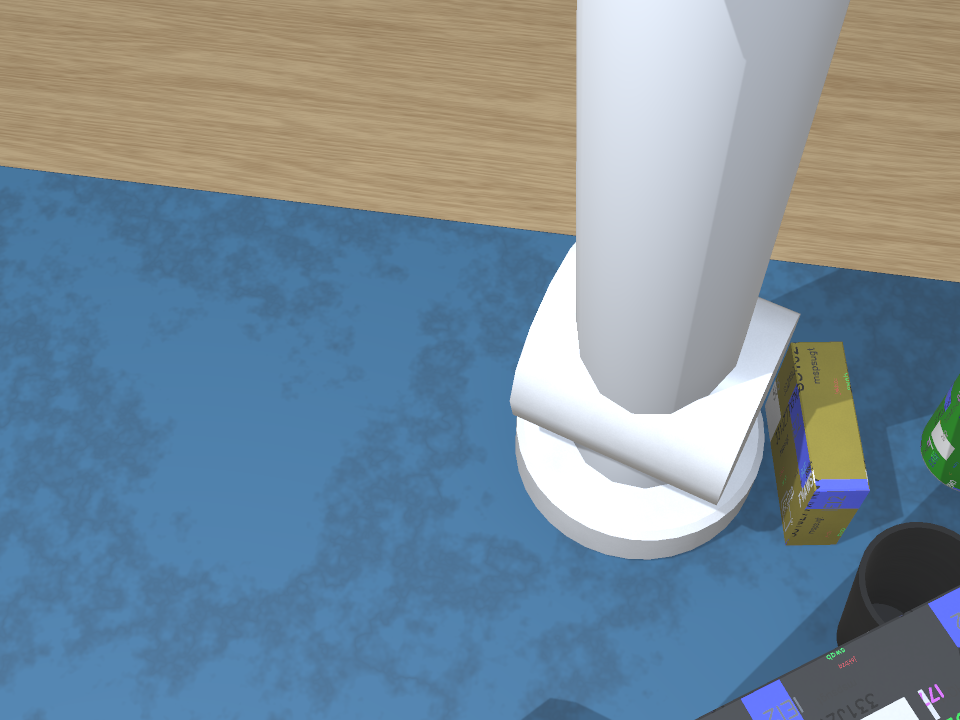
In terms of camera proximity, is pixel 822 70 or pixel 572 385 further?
pixel 572 385

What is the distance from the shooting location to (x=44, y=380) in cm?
77.4

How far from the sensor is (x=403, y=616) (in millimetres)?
702

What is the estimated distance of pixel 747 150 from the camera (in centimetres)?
40.2

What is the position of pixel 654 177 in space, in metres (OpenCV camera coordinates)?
(0.056, -0.059, 0.419)

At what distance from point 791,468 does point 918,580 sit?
0.283ft

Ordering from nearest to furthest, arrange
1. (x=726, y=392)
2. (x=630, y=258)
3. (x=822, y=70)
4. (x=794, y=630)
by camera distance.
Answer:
(x=822, y=70) → (x=630, y=258) → (x=726, y=392) → (x=794, y=630)

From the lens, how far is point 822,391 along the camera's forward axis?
2.253 ft

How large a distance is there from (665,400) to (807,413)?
117 millimetres

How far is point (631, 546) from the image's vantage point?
0.70 m

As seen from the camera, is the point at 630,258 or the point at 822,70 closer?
the point at 822,70

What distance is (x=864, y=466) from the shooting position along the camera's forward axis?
2.182ft

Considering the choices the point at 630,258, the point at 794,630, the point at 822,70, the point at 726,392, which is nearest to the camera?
the point at 822,70

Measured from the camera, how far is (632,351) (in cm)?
55.6

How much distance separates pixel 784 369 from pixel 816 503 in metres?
0.08

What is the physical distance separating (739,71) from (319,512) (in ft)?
1.44

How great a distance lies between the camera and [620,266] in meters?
0.49

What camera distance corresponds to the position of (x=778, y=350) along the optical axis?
61.2 centimetres

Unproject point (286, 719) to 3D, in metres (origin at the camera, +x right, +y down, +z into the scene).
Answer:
(-0.100, 0.186, 0.674)

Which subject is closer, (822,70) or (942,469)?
(822,70)

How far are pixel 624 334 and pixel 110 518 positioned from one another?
339mm

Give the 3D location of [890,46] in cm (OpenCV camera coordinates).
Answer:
(65.6, -50.1, 208.6)

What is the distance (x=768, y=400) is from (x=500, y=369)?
15.8 cm
